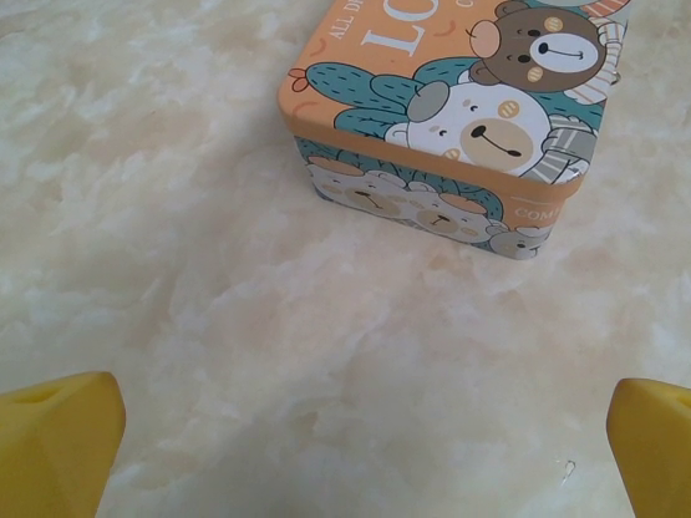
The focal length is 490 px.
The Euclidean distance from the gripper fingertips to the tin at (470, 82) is 145 mm.
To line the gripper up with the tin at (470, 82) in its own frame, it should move 43 mm to the right and 36 mm up.
